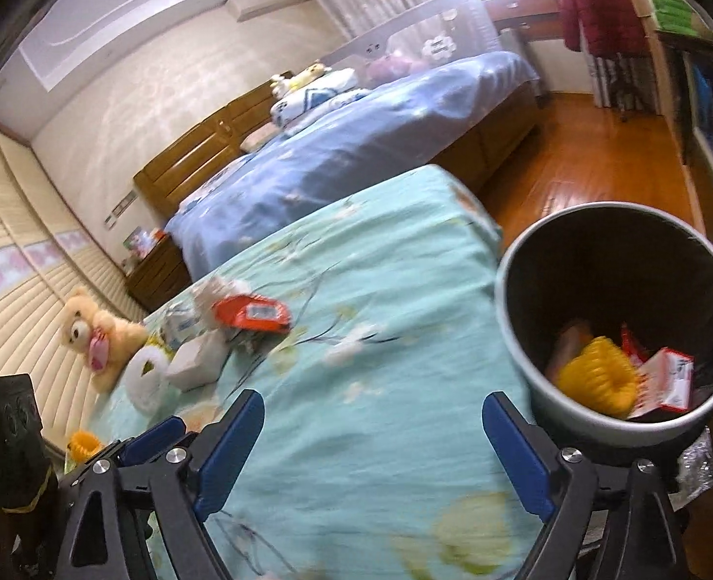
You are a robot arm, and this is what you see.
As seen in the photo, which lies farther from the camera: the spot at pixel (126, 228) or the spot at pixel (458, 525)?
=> spot at pixel (126, 228)
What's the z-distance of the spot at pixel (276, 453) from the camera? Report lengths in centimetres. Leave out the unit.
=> 16.9
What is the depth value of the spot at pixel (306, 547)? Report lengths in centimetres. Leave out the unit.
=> 11.4
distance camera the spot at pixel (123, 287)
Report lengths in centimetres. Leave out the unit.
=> 169.8
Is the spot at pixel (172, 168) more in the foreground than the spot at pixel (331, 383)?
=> no
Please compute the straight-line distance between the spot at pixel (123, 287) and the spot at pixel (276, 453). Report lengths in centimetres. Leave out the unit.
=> 224.8
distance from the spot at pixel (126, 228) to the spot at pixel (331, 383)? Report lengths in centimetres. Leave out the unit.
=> 252.6
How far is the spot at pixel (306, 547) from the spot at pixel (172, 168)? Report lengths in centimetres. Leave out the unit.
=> 258.6
